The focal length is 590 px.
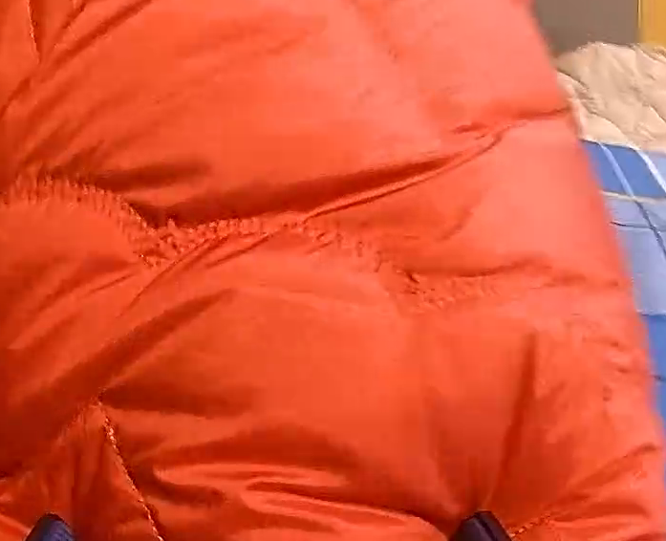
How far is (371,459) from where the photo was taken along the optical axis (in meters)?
0.104

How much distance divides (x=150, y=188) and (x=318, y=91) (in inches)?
1.73

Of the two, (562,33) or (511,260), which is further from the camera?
(562,33)

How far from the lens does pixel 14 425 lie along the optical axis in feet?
0.338

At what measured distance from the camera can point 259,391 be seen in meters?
0.103

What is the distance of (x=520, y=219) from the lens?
134mm

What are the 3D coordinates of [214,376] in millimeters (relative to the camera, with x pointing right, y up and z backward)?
(-21, -19, -103)

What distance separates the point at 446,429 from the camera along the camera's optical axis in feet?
0.370

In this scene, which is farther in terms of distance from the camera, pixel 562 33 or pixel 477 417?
pixel 562 33

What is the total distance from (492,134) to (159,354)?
9.6 cm

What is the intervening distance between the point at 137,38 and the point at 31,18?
0.104 ft

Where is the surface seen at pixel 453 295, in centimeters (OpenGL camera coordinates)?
(2.5, -0.5, -12.1)

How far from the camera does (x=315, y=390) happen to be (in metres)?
0.105

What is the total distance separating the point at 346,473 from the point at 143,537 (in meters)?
0.038

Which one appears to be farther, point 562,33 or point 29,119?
point 562,33

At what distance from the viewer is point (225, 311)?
10.6 cm

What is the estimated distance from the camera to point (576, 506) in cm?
11.8
